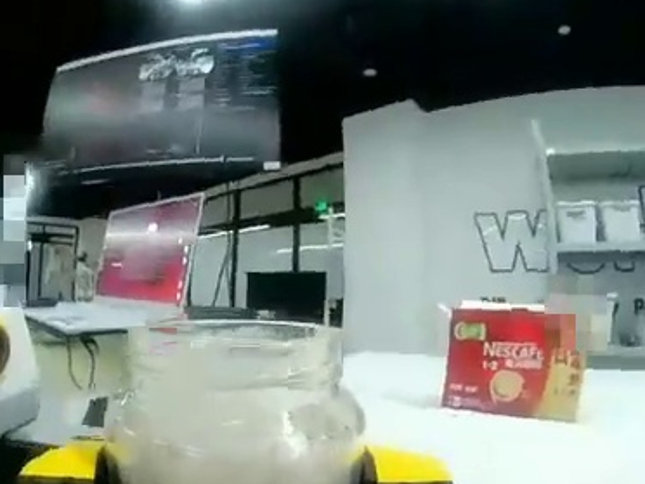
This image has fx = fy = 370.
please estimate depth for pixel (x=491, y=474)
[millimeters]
About 312 mm from the camera.
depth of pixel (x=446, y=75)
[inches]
99.8 in, roughly.
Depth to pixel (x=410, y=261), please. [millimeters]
Looks like 2720 mm.
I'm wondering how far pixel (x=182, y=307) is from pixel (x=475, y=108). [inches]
They're about 116.1 in apart.
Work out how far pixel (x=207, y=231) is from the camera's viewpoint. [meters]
I'd estimate 5.114 m.
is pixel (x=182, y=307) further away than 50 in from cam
No.
